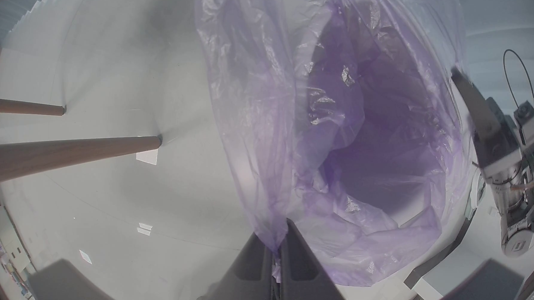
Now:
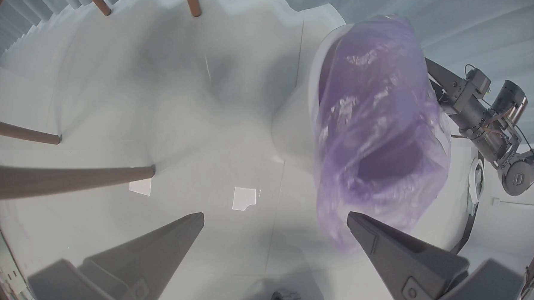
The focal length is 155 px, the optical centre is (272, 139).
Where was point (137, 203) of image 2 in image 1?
[142, 174]
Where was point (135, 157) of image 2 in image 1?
[142, 126]
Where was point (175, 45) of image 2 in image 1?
[188, 9]
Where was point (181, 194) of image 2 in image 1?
[187, 165]
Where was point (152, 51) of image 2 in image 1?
[162, 16]
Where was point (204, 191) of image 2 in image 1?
[211, 164]
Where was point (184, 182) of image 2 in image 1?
[192, 153]
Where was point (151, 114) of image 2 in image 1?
[159, 82]
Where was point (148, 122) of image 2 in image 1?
[156, 90]
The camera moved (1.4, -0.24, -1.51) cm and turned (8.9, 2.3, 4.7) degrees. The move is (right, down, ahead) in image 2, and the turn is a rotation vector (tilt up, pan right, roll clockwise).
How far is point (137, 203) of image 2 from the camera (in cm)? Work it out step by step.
In image 1: (142, 174)
Lens distortion: too large to triangulate
Depth by eye ~ 27.1 cm
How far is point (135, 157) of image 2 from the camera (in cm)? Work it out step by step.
In image 1: (142, 126)
Lens distortion: too large to triangulate
Depth by eye ~ 27.9 cm
